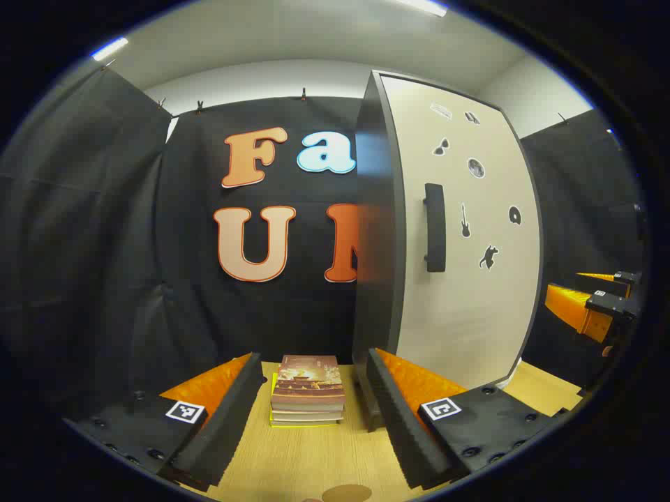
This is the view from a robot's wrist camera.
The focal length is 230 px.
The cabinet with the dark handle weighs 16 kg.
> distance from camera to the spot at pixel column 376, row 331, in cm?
41.2 centimeters
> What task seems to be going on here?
Possibly picking up books
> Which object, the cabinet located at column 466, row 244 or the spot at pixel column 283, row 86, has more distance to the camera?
the spot at pixel column 283, row 86
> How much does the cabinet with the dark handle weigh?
The cabinet weighs 16 kg.
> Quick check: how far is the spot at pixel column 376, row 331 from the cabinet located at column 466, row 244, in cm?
24.9 centimeters
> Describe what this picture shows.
A wide-angle view from a gripper shows a wooden surface with a stack of books, a pale-fronted cabinet with a dark handle and small stickers, and large decorative letters on a black curtain.
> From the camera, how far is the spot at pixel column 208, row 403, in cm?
6.9 centimeters
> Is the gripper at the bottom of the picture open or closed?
The gripper is open.
